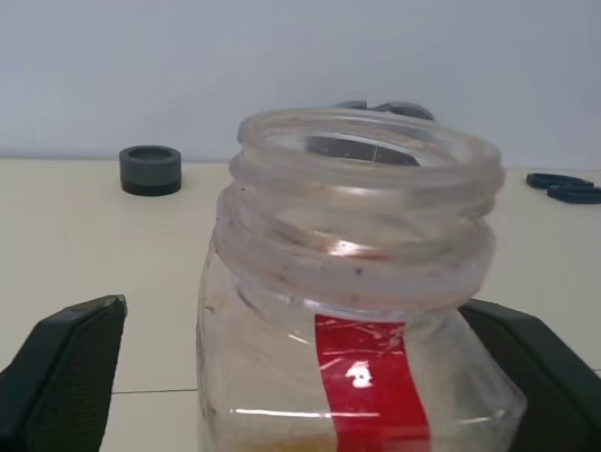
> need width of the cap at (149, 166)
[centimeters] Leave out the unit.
6.0
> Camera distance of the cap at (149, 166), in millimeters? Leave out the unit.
441
